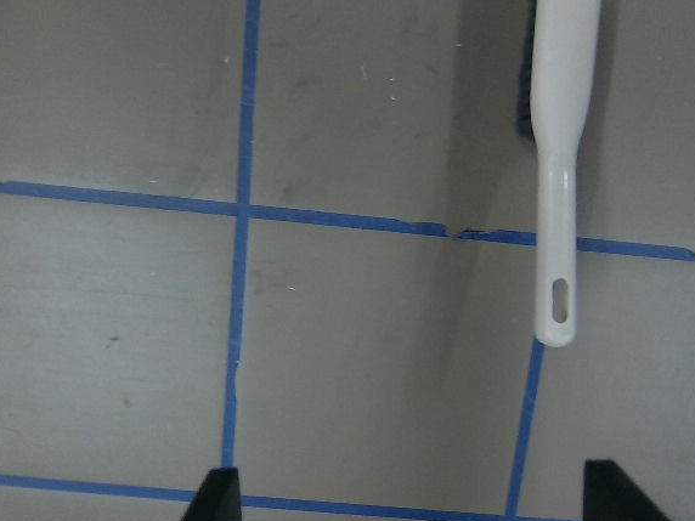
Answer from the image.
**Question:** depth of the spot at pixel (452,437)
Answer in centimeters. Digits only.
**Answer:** 45.7

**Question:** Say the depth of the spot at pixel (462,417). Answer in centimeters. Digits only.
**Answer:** 45.3

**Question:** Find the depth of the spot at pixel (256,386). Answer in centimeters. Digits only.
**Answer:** 45.1

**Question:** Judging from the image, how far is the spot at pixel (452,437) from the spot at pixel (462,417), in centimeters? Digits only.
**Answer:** 2.0

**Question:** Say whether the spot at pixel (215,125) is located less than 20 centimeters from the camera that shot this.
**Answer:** Nope.

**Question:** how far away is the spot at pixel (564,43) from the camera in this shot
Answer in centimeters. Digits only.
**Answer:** 34.8

